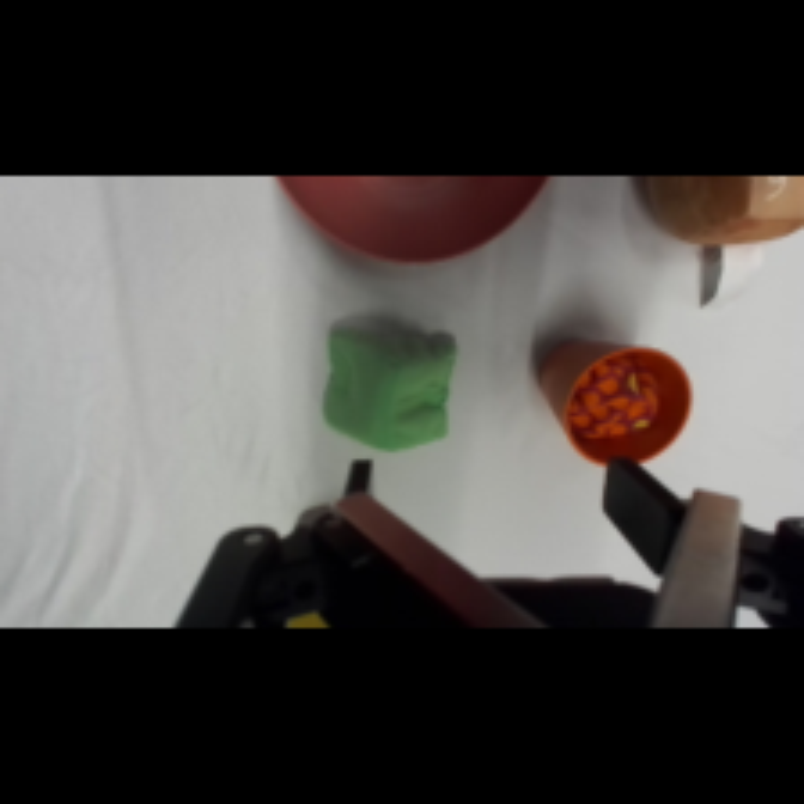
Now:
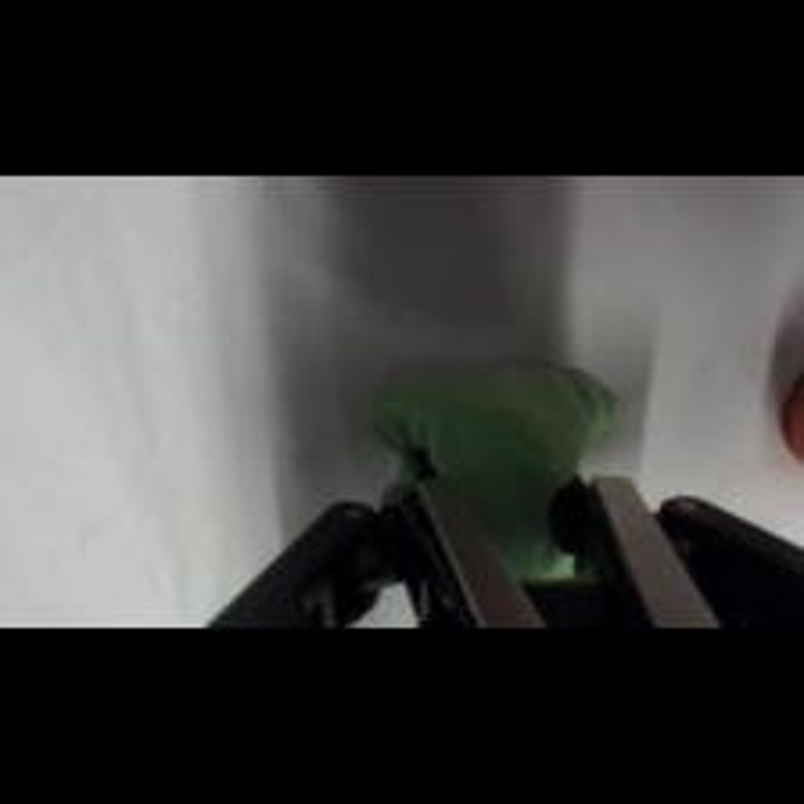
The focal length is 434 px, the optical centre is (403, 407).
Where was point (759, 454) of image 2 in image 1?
[525, 395]
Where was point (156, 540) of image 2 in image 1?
[220, 413]
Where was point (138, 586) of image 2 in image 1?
[207, 437]
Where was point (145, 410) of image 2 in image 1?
[223, 346]
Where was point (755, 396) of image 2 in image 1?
[522, 365]
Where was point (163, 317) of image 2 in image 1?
[237, 302]
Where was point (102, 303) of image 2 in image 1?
[210, 293]
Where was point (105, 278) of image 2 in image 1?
[213, 282]
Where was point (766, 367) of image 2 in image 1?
[526, 351]
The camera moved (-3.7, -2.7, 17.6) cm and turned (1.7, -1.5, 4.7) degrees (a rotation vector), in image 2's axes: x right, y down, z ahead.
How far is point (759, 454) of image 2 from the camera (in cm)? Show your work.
Match in image 1: (525, 395)
Lens distortion: small
Without the rotation = (525, 395) rotated by (-1.7, 1.5, -4.7) degrees = (536, 397)
Disparity in x = 536 - 759 = -223 px
Pixels from centre = 536 - 403 = 133 px
Depth = (focal length · move right - pixels from centre · move ahead) / disparity = (434 · (-3.7) - 133 · 17.6) / (-223) = (-1605.8 - 2340.8) / (-223) = -3946.6 / (-223) = 17.7 cm
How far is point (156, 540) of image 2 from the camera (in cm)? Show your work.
Match in image 1: (220, 413)
Lens distortion: small
Without the rotation = (220, 413) rotated by (-1.7, 1.5, -4.7) degrees = (235, 440)
Disparity in y = 440 - 540 = -100 px
Pixels from centre = 440 - 407 = 33 px
Depth = (focal length · move down - pixels from centre · move ahead) / disparity = (434 · (-2.7) - 33 · 17.6) / (-100) = (-1171.8 - 580.8) / (-100) = -1752.6 / (-100) = 17.5 cm
